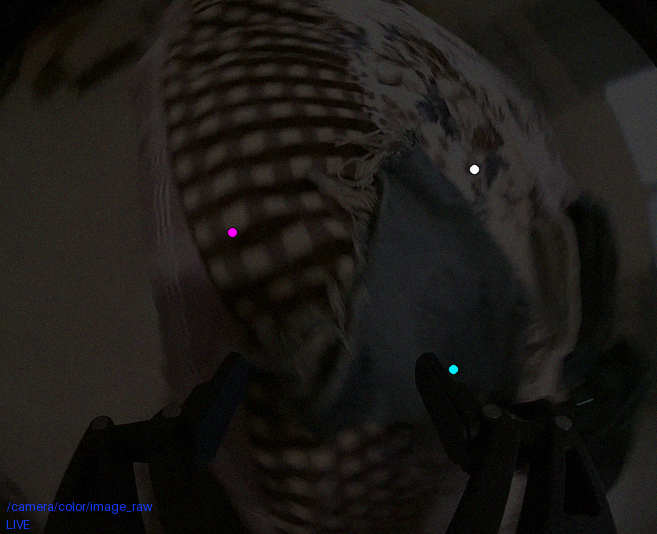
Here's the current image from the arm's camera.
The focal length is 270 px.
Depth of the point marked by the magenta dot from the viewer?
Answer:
18.8 cm
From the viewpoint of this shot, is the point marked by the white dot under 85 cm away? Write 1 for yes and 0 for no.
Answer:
1
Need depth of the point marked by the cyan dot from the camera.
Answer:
28.9 cm
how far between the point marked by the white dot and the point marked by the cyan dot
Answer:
31.1 cm
